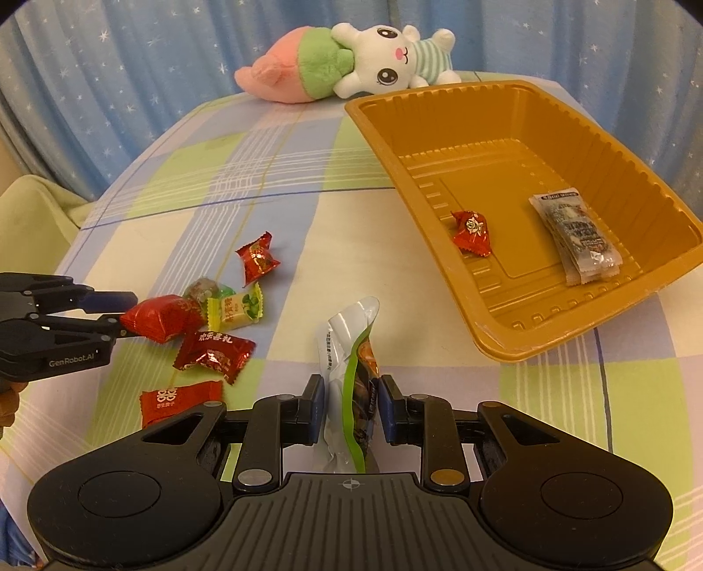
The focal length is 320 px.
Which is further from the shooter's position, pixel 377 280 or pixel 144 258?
pixel 144 258

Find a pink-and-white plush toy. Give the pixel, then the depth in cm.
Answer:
(352, 62), 38.7 cm

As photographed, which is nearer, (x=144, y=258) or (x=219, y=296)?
(x=219, y=296)

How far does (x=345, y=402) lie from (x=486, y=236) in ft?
0.54

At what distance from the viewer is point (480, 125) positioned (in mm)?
292

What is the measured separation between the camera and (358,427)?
0.381 ft

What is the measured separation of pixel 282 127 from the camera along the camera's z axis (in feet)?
1.36

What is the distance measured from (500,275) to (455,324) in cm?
5.2

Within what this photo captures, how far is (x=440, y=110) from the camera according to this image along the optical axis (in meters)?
0.28

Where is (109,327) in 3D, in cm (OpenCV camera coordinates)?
(-16.6, 1.6, 18.2)

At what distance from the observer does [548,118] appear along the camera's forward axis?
248mm

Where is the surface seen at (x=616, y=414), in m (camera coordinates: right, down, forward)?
(0.160, 0.066, 0.141)

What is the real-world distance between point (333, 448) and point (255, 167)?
13.43 inches

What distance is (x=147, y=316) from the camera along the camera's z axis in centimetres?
19.3

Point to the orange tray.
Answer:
(422, 183)

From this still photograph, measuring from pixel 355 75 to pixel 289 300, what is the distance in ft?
1.22

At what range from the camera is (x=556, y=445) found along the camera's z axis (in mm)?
61

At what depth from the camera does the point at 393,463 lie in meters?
0.16

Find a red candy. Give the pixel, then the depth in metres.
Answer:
(472, 231), 0.216 metres

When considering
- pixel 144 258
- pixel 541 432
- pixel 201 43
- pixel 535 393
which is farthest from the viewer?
pixel 201 43

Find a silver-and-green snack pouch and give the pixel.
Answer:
[348, 333]

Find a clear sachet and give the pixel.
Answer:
(576, 237)
